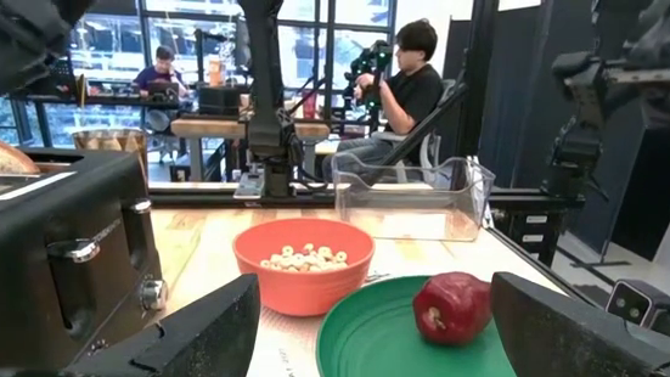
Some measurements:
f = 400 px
Pointing the fingers straight at the bowl seen at (300, 293) calls for a shift of 2 inches to the left and 5 inches down.
In this image, the depth of the bowl seen at (300, 293) is roughly 14 inches.
